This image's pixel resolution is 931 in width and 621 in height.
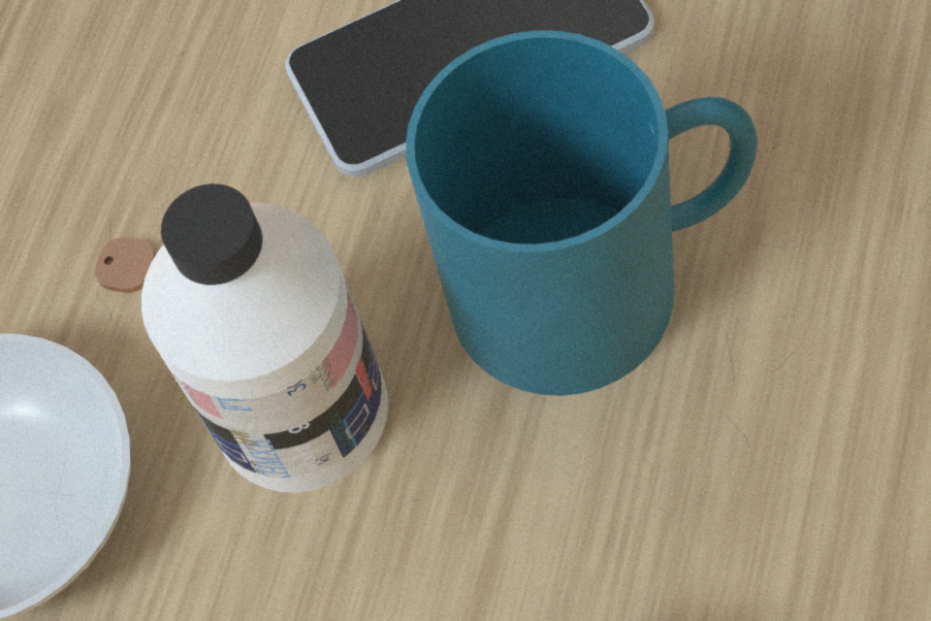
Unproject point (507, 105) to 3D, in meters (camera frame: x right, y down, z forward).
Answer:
(0.015, -0.075, 0.639)

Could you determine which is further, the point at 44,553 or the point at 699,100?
the point at 44,553

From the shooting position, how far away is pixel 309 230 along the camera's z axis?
0.590 metres

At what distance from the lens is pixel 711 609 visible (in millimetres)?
619

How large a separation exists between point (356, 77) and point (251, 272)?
19.8 cm

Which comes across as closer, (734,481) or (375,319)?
(734,481)

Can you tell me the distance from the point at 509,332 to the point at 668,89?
0.156 metres

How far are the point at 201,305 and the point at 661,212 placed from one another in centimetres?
16.0

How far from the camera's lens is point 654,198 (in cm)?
58.0

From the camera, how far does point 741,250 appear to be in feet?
2.244

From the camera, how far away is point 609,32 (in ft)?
2.395

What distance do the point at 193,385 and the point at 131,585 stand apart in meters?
0.106

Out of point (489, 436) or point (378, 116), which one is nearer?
point (489, 436)

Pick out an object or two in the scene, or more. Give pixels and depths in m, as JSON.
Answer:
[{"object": "bottle", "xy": [264, 339], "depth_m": 0.567}, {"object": "key", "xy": [124, 264], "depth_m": 0.713}]

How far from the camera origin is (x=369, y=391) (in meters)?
0.638

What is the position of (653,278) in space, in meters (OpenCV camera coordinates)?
(0.067, -0.011, 0.623)

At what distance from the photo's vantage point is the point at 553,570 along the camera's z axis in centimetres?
63.3

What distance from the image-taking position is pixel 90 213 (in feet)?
2.397
